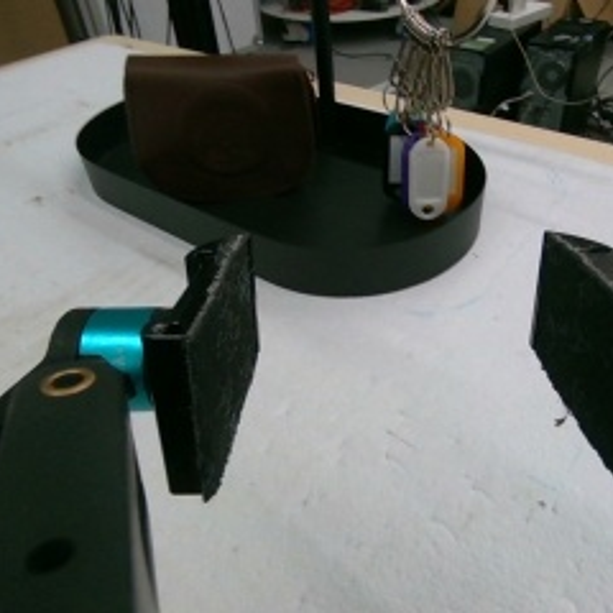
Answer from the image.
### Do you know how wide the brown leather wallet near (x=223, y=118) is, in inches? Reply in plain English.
For the brown leather wallet near (x=223, y=118), the width is 4.3 inches.

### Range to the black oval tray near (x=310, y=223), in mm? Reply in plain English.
From the lens, the black oval tray near (x=310, y=223) is about 336 millimeters away.

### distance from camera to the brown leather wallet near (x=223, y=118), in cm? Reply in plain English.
Seen from the camera, the brown leather wallet near (x=223, y=118) lies at a depth of 32.1 centimeters.

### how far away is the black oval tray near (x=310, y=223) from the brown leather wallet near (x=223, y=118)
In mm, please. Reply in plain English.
The straight-line distance between the brown leather wallet near (x=223, y=118) and the black oval tray near (x=310, y=223) is 78 millimeters.

